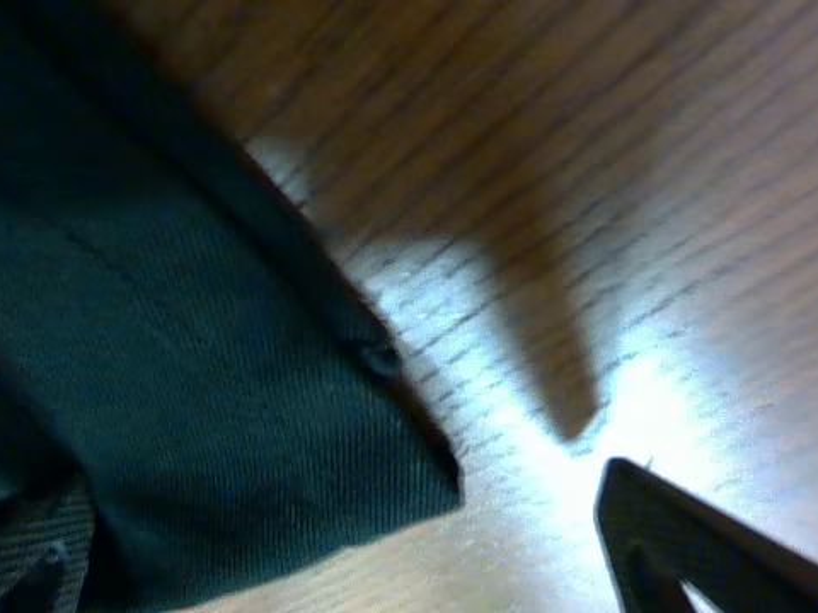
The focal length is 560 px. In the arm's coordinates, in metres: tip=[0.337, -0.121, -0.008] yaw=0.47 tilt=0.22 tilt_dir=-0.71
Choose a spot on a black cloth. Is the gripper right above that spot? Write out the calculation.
Black cloth: pixel (80, 312)
Going straight down, the gripper lands at: (337, 506)
Gap right in the image ≈ -0.033 m
Gap up in the image ≈ 0.040 m
Image right, in the arm's axes = (cos(yaw), sin(yaw)) = (cos(0.47), sin(0.47)) = (0.892, 0.453)
Image up, in the arm's axes = (-sin(yaw), cos(yaw)) = (-0.453, 0.892)
Move = gap right × image right + gap up × image up = -0.033 × (0.892, 0.453) + 0.040 × (-0.453, 0.892) = (-0.048, 0.021) m
Target = tip + move = (0.337, -0.121) + (-0.048, 0.021) = (0.289, -0.100) m
Distance to move = √((-0.048)² + 0.021²) = 0.052 m
Lined up (within 0.02 m)? 0.052 ≥ 0.02, so no
